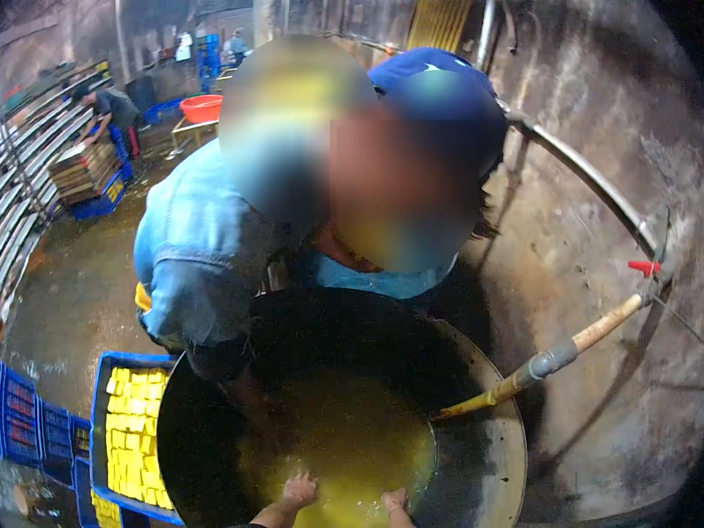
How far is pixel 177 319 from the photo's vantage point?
237 millimetres

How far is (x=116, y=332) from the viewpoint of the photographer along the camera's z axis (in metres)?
1.295

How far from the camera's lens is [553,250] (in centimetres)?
64.3

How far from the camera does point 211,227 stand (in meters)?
0.219

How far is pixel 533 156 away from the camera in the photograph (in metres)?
0.668

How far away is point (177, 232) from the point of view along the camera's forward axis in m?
0.213

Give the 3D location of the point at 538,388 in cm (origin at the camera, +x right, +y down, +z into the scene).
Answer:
(51.7, 32.9, 55.1)

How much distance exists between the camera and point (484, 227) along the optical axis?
272 mm

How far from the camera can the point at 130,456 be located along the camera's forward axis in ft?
1.384

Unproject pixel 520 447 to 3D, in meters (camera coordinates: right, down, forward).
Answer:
(0.292, 0.301, 0.311)

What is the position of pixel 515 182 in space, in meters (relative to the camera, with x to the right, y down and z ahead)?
(0.557, -0.271, 0.771)

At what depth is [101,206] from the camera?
1.822 m

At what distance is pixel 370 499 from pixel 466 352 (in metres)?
0.481
